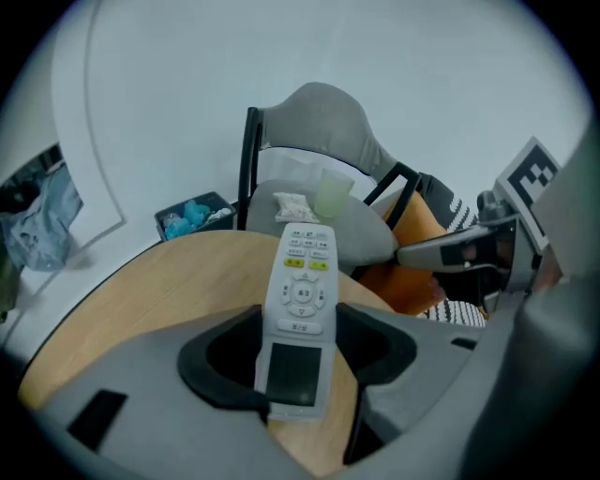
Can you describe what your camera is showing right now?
A white remote control is held upright above a round wooden table, with a grey chair holding a pale green cup and a small white packet behind it.
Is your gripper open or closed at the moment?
Closed around a remote
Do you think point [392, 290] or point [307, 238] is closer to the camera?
point [307, 238]
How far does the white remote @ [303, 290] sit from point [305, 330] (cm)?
2.8 centimetres
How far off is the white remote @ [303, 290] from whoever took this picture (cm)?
9.8 centimetres
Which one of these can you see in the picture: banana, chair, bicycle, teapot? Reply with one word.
Chair
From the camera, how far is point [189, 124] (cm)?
34.6 centimetres
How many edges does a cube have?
A cube has twelve edges.
